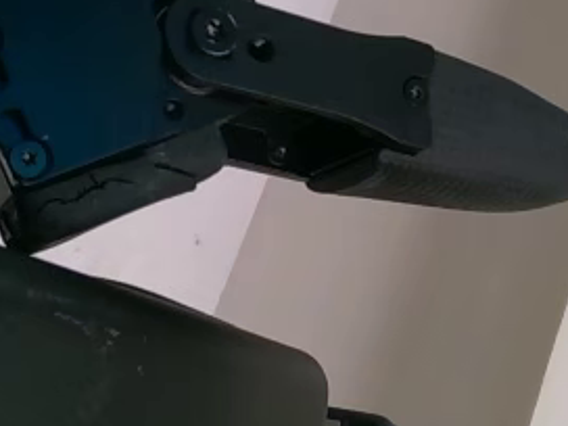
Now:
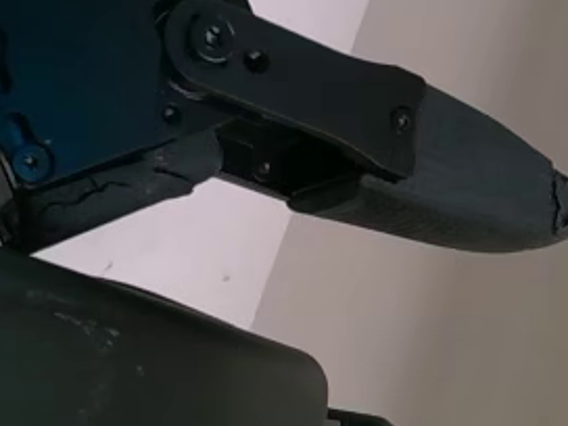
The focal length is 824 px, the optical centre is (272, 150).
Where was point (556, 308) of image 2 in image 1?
[524, 288]
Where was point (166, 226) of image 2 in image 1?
hidden
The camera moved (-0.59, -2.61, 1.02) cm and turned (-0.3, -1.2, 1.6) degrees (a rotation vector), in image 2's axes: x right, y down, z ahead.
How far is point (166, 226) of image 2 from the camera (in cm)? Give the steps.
In image 1: hidden, so can't triangulate
Estimated depth ≈ 49.8 cm
